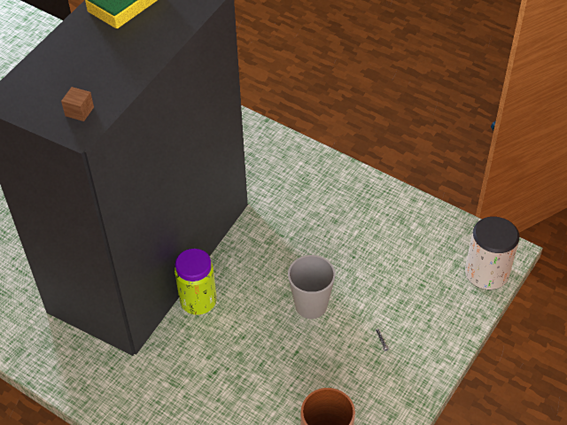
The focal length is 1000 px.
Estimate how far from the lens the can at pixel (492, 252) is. around 1.58 metres
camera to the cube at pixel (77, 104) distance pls around 1.24 metres
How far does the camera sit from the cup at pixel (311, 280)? around 1.64 metres
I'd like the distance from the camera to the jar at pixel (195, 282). around 1.57 metres
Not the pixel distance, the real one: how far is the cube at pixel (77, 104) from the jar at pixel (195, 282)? around 0.42 metres
